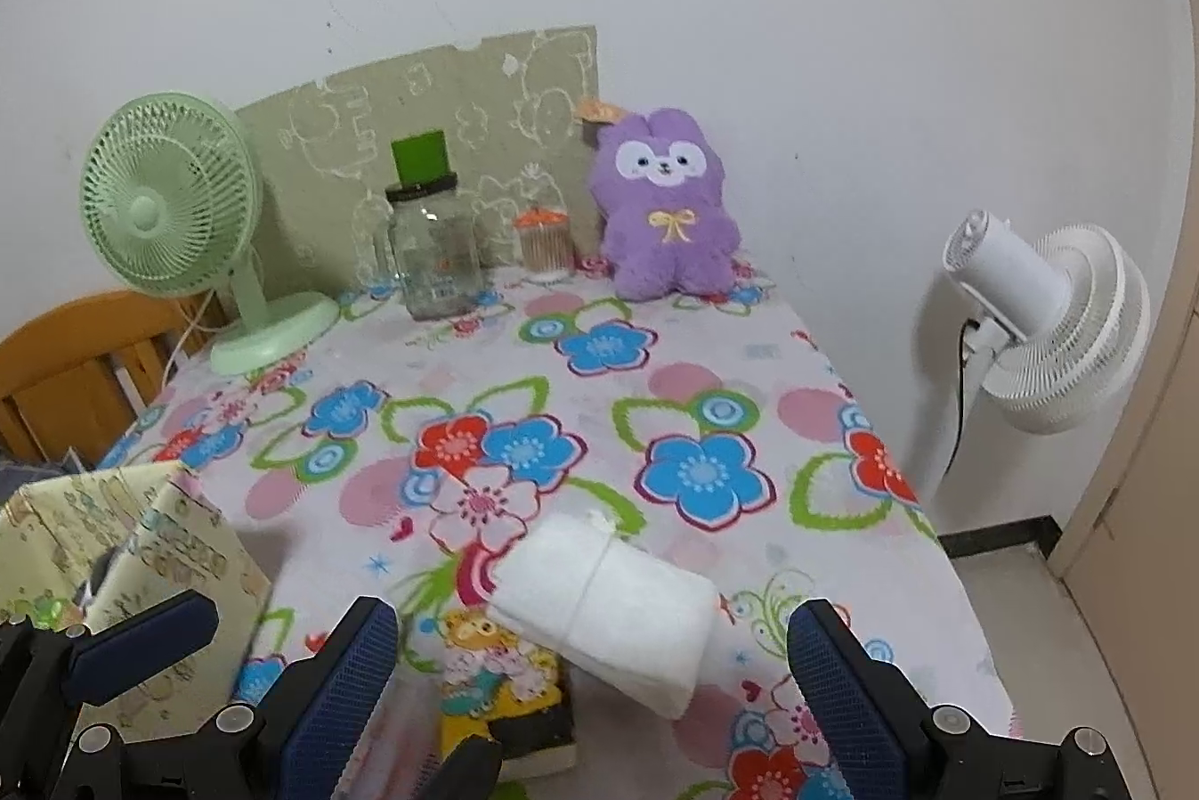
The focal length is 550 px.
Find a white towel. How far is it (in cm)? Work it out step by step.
Pixel: (627, 616)
Edge pixels: (514, 548), (701, 656)
Apparent span = √((701 - 514)² + (656 - 548)²) = 216 px
Real span ≈ 8.6 cm
Distance from the camera = focal length · real span / apparent span = 550 · 8.6 / 216 = 21.9 cm
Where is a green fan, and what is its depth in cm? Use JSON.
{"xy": [173, 186], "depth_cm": 33.3}
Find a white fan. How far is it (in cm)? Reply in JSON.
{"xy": [1057, 375], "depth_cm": 43.2}
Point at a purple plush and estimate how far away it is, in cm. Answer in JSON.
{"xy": [657, 182], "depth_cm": 47.4}
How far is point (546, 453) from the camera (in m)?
0.343
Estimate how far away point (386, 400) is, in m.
0.414
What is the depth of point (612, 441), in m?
0.346
